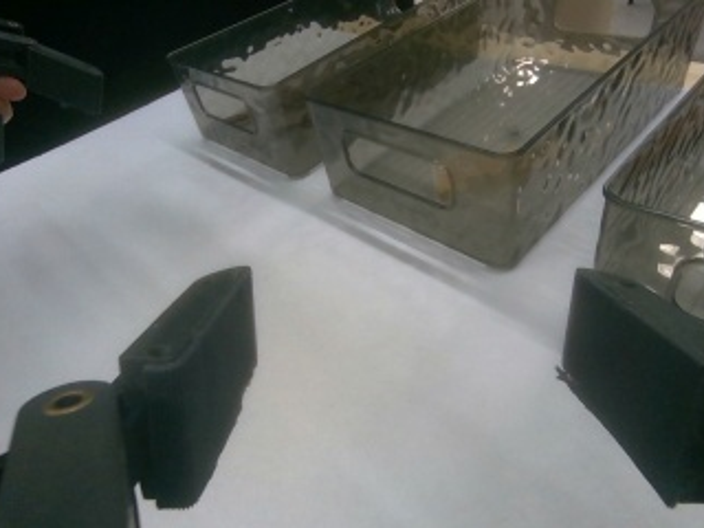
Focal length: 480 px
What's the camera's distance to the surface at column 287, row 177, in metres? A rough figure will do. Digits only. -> 0.38
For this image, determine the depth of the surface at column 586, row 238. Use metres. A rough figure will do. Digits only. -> 0.27
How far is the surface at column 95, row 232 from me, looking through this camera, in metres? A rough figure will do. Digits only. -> 0.37
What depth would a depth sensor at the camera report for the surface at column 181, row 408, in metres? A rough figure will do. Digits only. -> 0.07
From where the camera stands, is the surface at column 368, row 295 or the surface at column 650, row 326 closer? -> surface at column 650, row 326
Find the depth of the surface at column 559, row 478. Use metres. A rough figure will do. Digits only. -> 0.18
